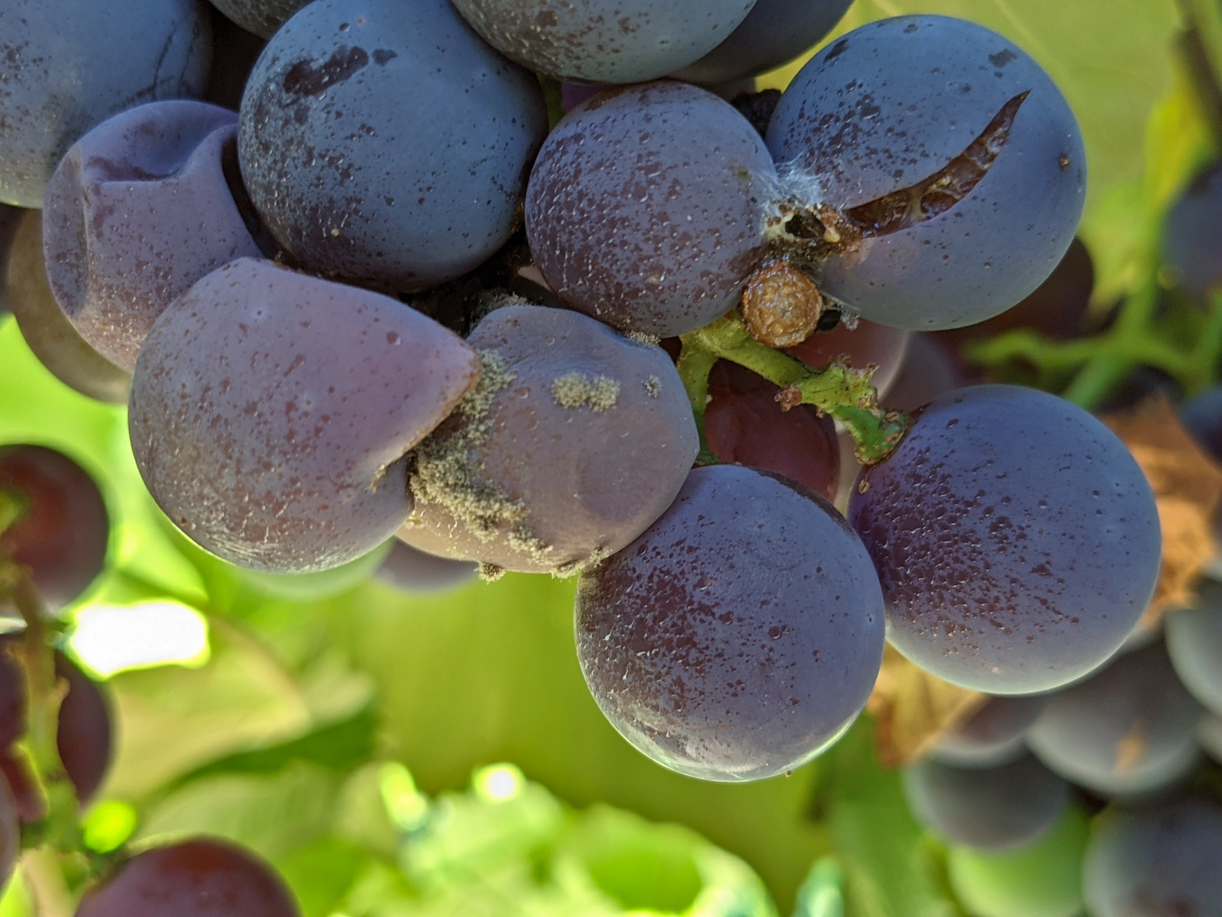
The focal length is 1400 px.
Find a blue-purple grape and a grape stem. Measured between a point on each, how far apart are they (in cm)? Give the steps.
Blue-purple grape: at (290, 414), depth: about 6.4 cm
Grape stem: at (793, 385), depth: about 7.6 cm
Offset in the image plane: about 2.5 cm
Depth offset = 7.6 - 6.4 = 1.2 cm
Distance = sqrt(offset in the image plane^2 + depth offset^2) = sqrt(2.5^2 + 1.2^2) = 2.8 cm
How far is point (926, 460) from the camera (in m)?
0.08
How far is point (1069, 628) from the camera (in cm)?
7.5
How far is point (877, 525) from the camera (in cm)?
7.8
